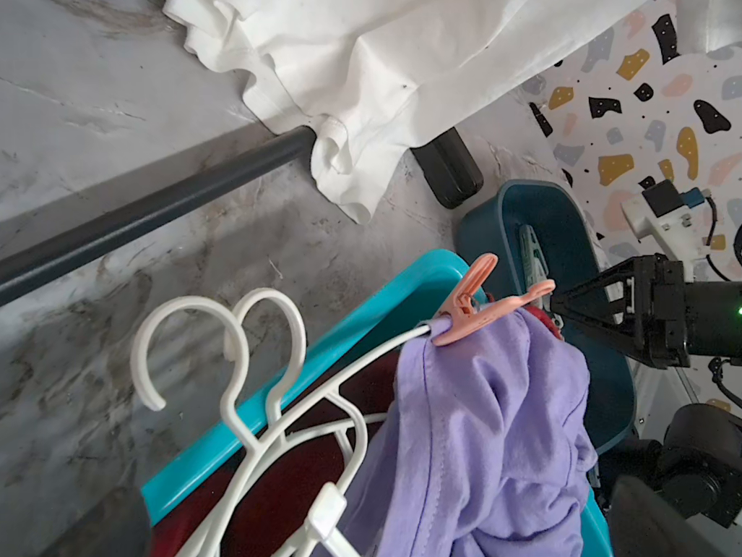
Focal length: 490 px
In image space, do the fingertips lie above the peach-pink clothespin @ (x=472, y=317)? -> No.
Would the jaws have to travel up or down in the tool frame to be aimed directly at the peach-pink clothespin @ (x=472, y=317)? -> Move down.
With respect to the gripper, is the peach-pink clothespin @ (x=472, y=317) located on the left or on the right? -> Right, no doubt.
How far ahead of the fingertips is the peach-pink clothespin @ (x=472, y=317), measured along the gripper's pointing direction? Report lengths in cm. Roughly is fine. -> Still 16 cm.
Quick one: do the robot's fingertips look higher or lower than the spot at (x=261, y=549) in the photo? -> The robot's fingertips are higher in the photo.
